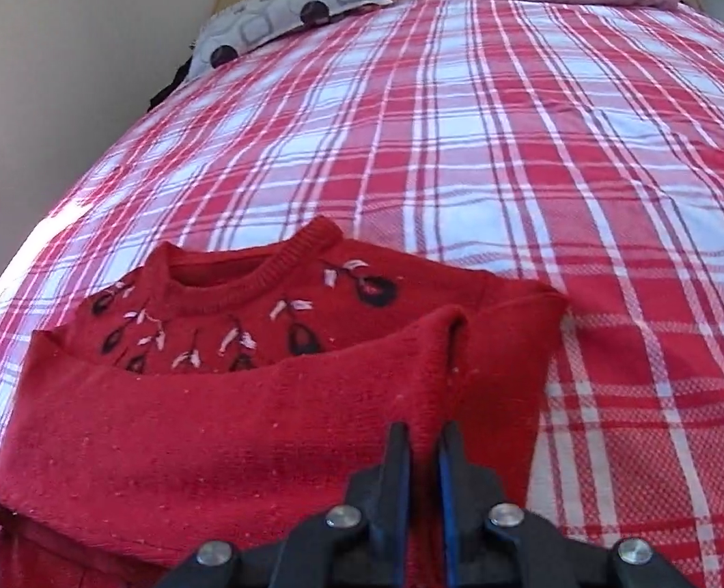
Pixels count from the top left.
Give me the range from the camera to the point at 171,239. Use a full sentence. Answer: The depth of the point at 171,239 is 0.360 m.
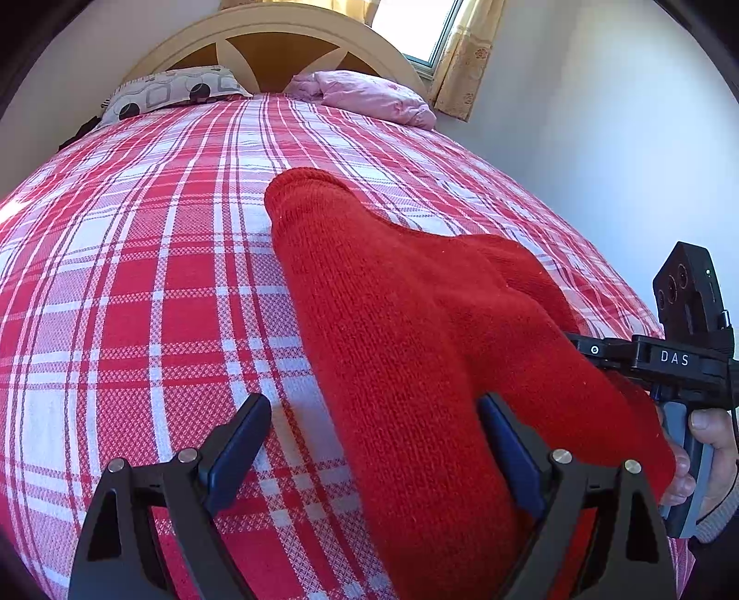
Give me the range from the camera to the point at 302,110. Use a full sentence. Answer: The depth of the point at 302,110 is 0.675 m.
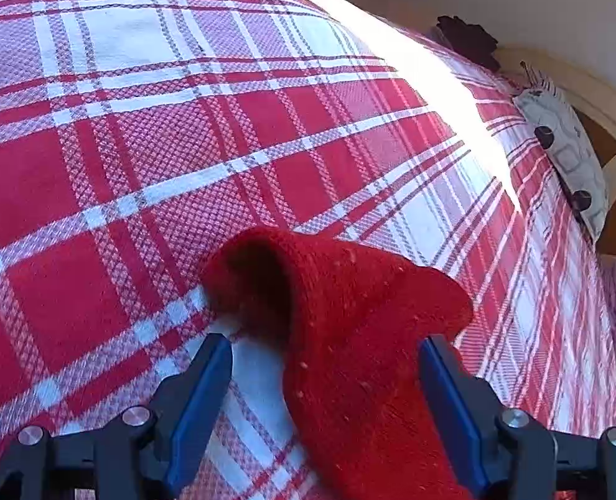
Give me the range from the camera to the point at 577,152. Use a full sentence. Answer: The depth of the point at 577,152 is 0.967 m.
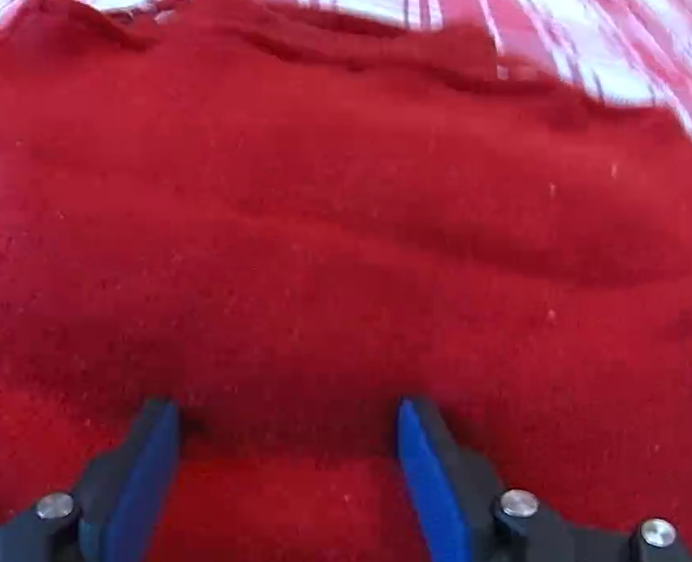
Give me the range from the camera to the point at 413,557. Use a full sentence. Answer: The depth of the point at 413,557 is 0.098 m.
